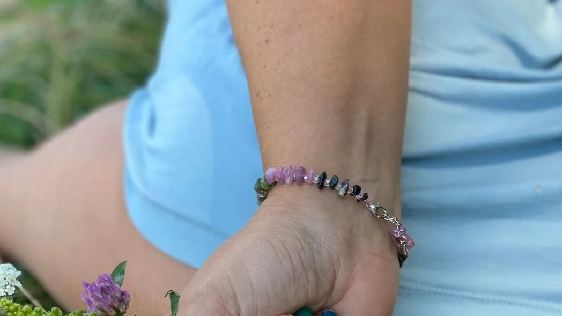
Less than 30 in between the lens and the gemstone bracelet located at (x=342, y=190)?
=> Yes
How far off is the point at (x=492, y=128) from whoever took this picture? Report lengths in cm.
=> 44.0 cm
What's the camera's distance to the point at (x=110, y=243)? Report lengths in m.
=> 0.487 m
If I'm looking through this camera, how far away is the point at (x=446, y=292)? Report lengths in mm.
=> 432 mm
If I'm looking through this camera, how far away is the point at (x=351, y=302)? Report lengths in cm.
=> 38.4 cm
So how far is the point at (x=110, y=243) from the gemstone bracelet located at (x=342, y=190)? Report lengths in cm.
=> 14.4 cm
